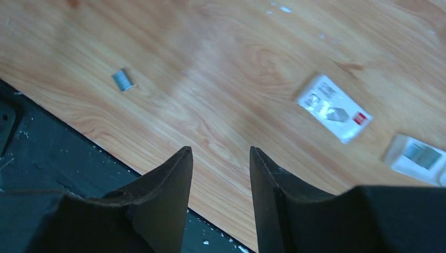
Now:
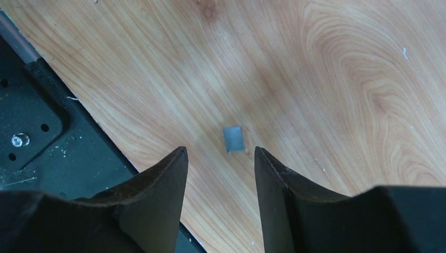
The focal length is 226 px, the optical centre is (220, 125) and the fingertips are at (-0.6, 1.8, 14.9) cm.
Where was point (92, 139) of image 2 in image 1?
[39, 117]
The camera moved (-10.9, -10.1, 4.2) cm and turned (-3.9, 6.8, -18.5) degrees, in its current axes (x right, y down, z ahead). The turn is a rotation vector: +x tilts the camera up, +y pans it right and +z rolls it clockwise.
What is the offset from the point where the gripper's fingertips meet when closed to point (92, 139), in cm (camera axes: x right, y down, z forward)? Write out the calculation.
In image 1: (39, 117)
Lens distortion: small
With the camera's turn undone = (39, 117) rotated by (3.9, -6.8, 18.5) degrees = (4, 31)
Disparity in y = 31 - 139 = -108 px
Pixels from centre = 31 - 125 = -94 px
Depth = (focal length * move down - pixels from centre * move ahead) / disparity = (226 * (-10.1) - (-94) * 4.2) / (-108) = (-2282.6 - (-394.8)) / (-108) = -1887.8 / (-108) = 17.5 cm
Right of the camera = (x - centre x) * depth / focal length = (92 - 220) * 17.5 / 226 = -9.9 cm
Down from the camera = (y - centre y) * depth / focal length = (139 - 125) * 17.5 / 226 = 1.1 cm
Offset = (right, down, depth) - fingertips = (-9.9, 1.1, 17.5) - (-0.6, 1.8, 14.9) = (-9.3, -0.7, 2.6) cm
Between the fingers? no
